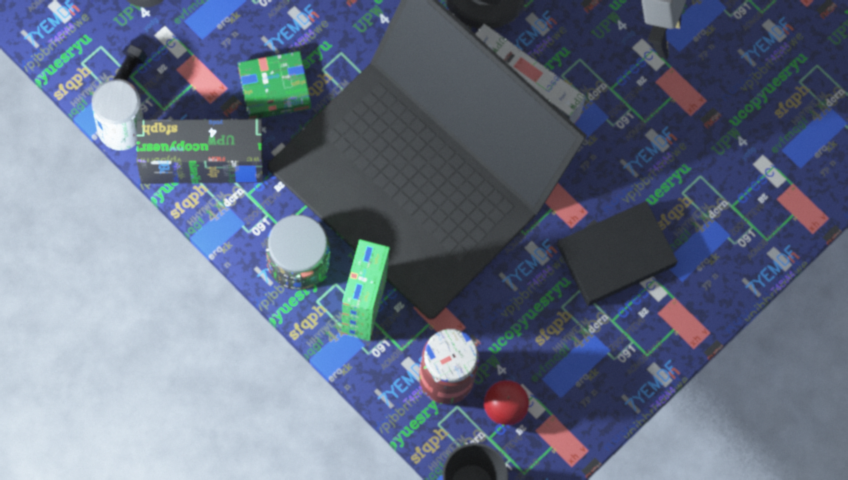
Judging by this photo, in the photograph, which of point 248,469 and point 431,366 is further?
point 248,469

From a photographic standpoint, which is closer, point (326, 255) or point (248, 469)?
point (326, 255)

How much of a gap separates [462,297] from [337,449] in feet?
3.124

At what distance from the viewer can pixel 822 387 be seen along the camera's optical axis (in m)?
4.894

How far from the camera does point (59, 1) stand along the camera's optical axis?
4.038 m

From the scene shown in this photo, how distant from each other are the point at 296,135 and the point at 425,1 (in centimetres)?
28.4

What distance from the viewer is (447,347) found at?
3.777 m

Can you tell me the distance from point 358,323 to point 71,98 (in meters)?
0.542

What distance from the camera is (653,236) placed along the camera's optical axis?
3948 mm

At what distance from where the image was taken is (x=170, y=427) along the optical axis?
4.828 meters

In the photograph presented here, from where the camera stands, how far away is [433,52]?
3.913m

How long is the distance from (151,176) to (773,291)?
0.888 meters

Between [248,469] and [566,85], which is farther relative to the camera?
[248,469]

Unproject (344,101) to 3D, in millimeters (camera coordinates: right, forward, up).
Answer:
(-113, 4001, 197)

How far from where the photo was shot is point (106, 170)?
495.0cm

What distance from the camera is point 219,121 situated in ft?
12.767

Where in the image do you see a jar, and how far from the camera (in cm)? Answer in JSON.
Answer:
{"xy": [297, 252], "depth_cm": 385.0}

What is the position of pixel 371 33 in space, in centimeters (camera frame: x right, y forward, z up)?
(-7.5, 404.4, 29.7)
